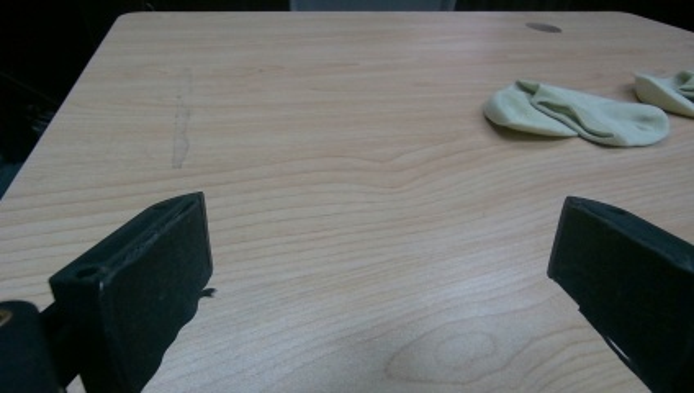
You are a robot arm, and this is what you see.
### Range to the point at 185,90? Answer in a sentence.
The camera is 283 millimeters from the point at 185,90.

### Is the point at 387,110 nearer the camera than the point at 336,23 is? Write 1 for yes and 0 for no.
1

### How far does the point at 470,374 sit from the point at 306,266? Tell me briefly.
Close to 76 millimeters.

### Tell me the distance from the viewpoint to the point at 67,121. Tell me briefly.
Approximately 237 millimeters.

